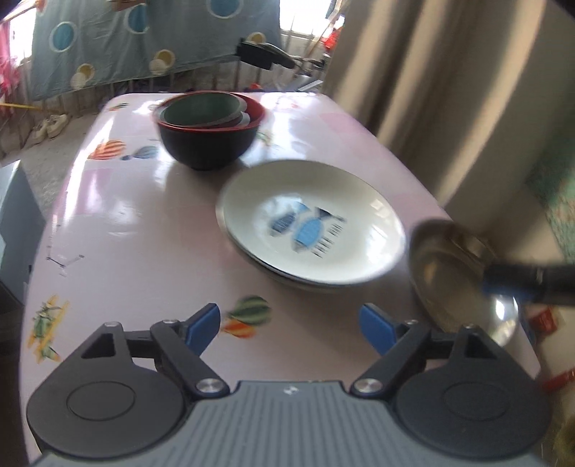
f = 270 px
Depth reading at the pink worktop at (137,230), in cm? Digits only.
25
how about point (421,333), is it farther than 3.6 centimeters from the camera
yes
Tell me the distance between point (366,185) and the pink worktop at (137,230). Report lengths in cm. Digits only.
27
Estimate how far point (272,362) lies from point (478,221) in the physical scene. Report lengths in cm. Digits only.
115
